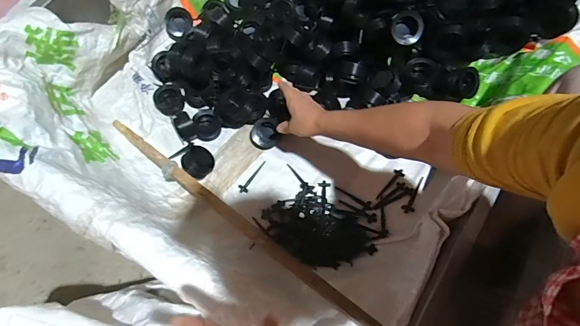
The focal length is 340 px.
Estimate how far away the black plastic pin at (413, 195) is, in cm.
62.6
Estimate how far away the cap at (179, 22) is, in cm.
74.7
